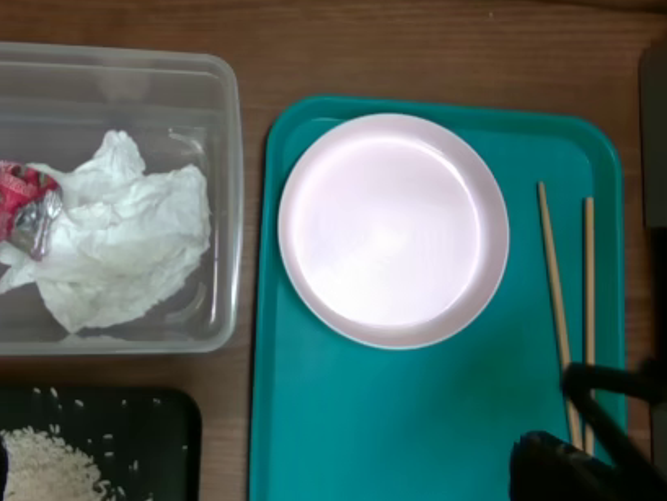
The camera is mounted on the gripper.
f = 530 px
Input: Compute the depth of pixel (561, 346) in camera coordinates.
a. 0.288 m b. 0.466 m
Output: b.
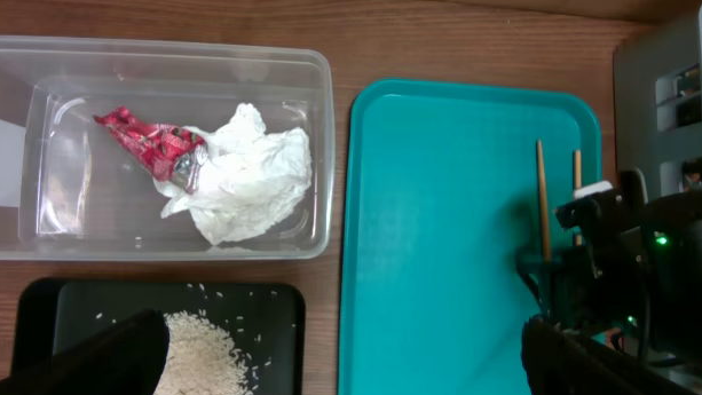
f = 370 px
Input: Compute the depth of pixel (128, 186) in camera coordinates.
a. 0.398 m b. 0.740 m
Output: a.
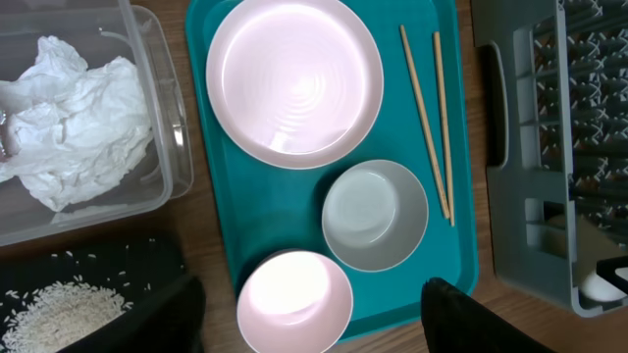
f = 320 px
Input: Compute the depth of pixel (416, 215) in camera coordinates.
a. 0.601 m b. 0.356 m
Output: b.
